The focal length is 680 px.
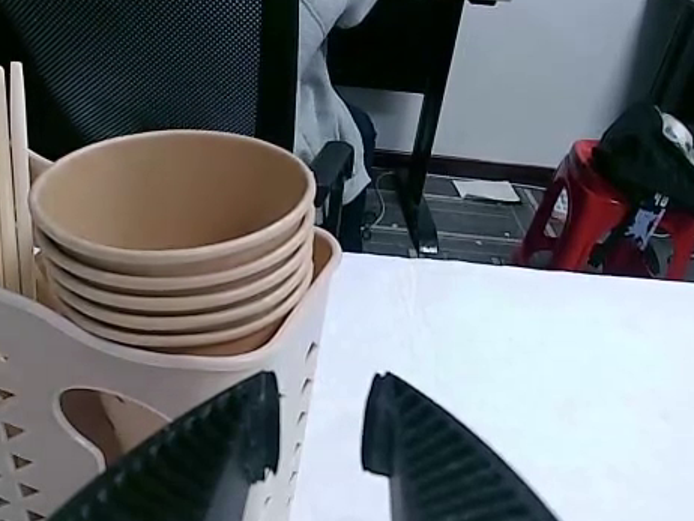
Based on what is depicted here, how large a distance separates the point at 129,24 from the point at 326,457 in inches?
19.09

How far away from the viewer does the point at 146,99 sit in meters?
0.708

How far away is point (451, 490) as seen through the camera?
95mm

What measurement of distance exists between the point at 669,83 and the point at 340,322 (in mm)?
1948

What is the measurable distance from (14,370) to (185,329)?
0.067m

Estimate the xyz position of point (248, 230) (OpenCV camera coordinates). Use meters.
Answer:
(-0.030, -0.009, 0.207)

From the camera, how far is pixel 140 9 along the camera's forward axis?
2.095ft

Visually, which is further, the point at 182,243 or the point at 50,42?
the point at 50,42

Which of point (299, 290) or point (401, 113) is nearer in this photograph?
point (299, 290)

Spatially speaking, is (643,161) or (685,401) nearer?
(685,401)

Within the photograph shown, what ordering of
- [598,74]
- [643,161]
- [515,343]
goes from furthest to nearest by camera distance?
1. [598,74]
2. [643,161]
3. [515,343]

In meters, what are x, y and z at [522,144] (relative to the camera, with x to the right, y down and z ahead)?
(0.594, -0.392, 2.352)

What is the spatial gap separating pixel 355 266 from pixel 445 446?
40.8cm

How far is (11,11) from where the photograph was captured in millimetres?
657

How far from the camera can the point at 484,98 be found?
7.429ft

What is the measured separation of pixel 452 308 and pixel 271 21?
32.2 centimetres

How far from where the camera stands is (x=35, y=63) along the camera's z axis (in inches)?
27.15

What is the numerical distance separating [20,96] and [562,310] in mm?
392

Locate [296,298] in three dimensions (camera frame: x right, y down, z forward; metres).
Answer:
(-0.014, 0.011, 0.189)

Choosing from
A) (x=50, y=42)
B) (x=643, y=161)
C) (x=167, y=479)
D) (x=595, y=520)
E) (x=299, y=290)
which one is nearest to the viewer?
(x=167, y=479)

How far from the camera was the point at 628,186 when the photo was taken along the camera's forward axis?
1.452 metres

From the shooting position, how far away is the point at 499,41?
2.164 metres

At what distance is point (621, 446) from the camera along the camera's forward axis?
0.390 metres
